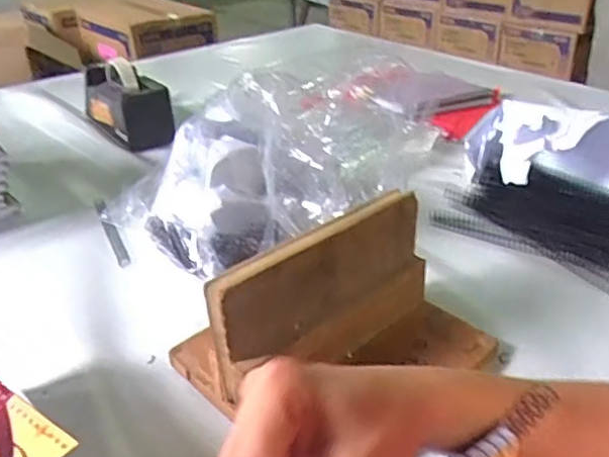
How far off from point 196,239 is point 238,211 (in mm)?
56

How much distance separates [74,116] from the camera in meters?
1.007

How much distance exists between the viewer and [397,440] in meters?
0.243

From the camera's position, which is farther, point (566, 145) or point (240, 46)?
point (240, 46)

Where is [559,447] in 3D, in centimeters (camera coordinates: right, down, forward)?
(12.4, 10.6, 28.3)

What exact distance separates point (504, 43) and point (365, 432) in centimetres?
198.1

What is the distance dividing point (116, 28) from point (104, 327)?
5.154 ft

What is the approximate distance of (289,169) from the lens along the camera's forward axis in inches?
22.05

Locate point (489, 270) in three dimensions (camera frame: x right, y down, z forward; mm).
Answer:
(199, 45, 624)

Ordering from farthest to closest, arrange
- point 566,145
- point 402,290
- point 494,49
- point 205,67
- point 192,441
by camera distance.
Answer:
point 494,49
point 205,67
point 566,145
point 402,290
point 192,441

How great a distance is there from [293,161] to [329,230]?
10.7 cm

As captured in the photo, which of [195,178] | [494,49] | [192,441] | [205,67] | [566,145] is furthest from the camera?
[494,49]

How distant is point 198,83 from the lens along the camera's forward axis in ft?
4.644

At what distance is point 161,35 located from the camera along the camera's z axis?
5.758ft

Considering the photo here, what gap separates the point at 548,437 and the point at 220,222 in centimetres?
38.0

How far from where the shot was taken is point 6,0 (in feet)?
6.541

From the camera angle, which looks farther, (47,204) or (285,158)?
(47,204)

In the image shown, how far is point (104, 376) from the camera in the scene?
510 millimetres

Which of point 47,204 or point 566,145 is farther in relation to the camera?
point 47,204

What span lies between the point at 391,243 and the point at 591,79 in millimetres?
1517

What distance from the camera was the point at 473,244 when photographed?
66.6 centimetres

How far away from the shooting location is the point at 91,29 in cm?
194.8

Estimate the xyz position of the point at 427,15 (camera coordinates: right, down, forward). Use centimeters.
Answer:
(45.0, -77.7, 209.7)
